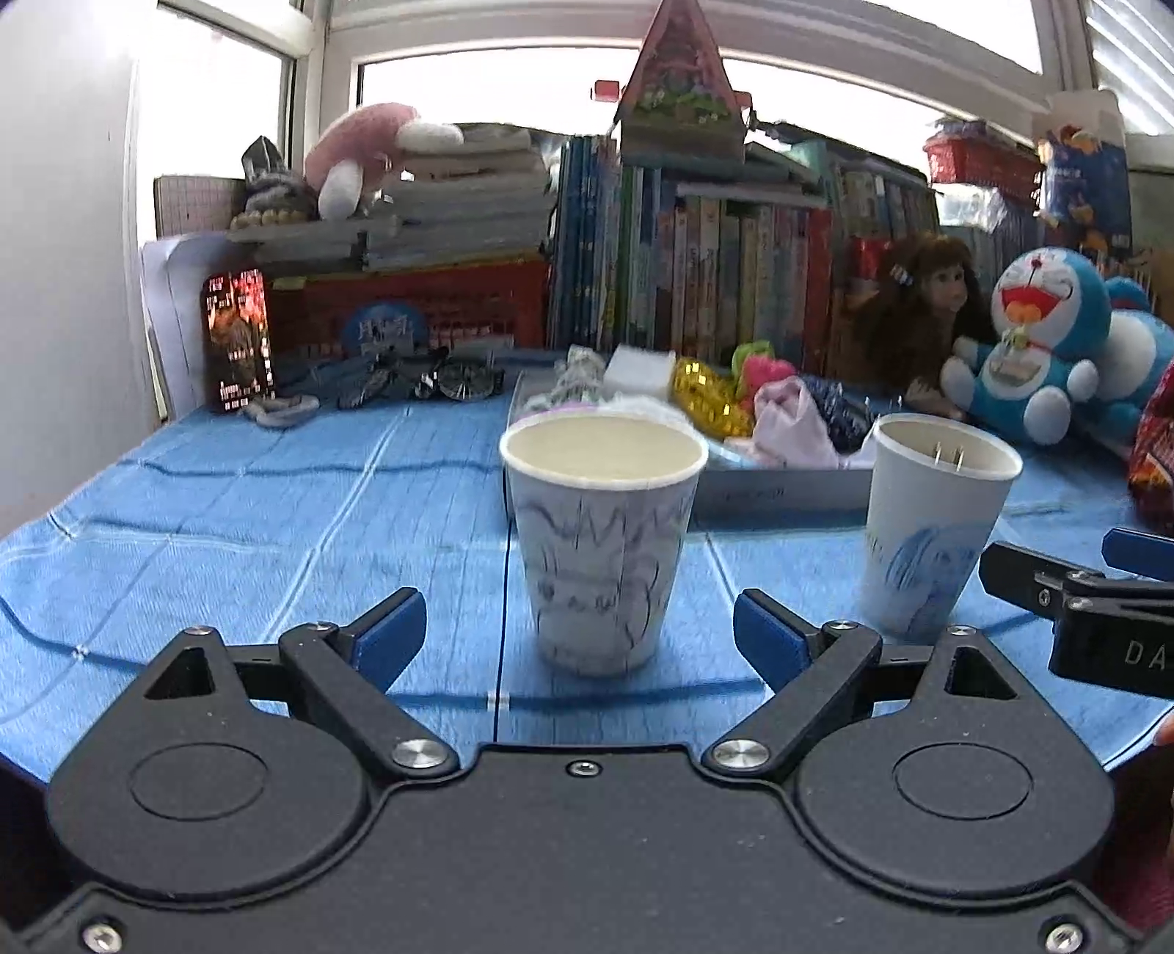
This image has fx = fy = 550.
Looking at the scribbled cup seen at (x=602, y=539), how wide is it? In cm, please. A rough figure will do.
6 centimeters, roughly.
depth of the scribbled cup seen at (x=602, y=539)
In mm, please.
The scribbled cup seen at (x=602, y=539) sits about 180 millimeters away.
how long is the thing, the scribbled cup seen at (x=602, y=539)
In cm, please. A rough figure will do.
My estimate is 11 centimeters.
